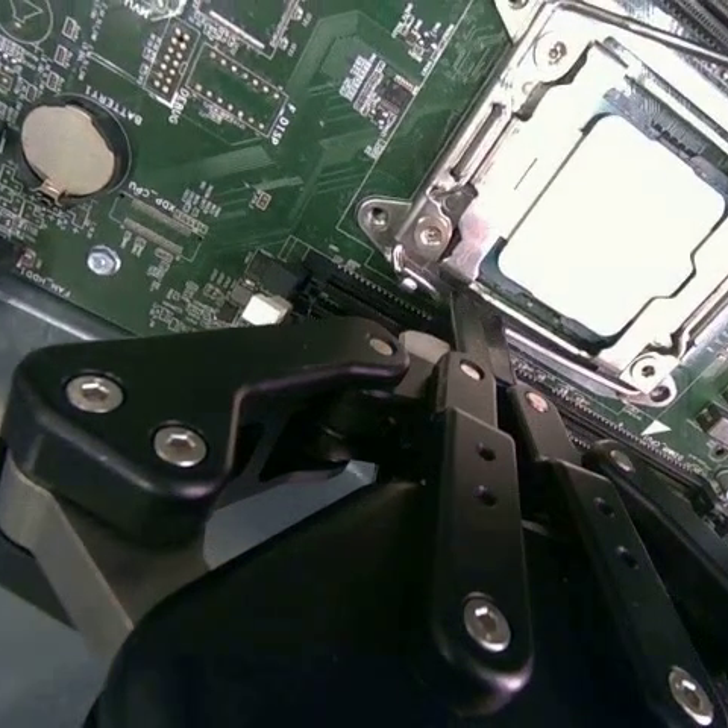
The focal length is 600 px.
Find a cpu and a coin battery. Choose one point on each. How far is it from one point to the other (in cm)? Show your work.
Cpu: at (622, 220), depth ≈ 14.1 cm
Coin battery: at (67, 140), depth ≈ 13.3 cm
Offset across the image ≈ 12.8 cm
Depth offset = 14.1 - 13.3 = 0.8 cm
Distance = √(offset across the image² + depth offset²) = √(12.8² + 0.8²) = 12.8 cm
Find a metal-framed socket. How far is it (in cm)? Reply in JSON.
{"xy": [440, 237], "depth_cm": 14.5}
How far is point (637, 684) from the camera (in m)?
0.06
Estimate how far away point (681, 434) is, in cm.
18.3
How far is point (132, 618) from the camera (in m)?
0.06
